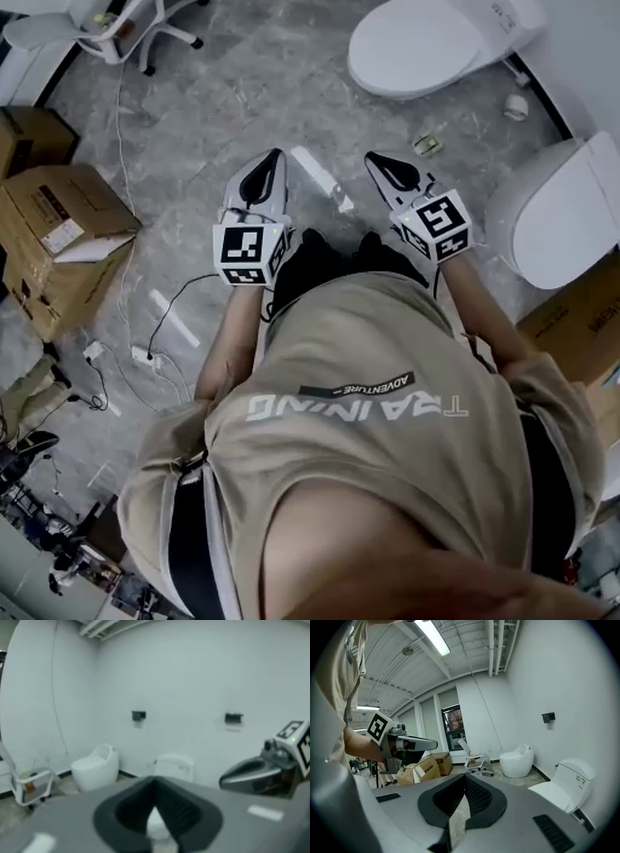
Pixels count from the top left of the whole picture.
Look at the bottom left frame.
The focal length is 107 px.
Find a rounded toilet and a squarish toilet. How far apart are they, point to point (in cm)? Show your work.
Rounded toilet: pixel (96, 768), depth ≈ 113.1 cm
Squarish toilet: pixel (173, 765), depth ≈ 98.6 cm
Gap across the image ≈ 88.0 cm
Depth gap = 113.1 − 98.6 = 14.5 cm
Distance = √(gap across the image² + depth gap²) = √(88.0² + 14.5²) = 89.2 cm
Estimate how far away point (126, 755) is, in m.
1.629
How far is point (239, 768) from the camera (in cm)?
16.6
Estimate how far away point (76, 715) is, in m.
1.588
